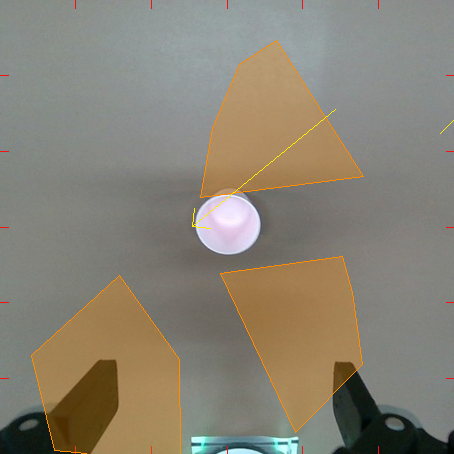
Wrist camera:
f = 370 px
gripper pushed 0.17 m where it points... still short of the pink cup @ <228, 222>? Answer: Yes.
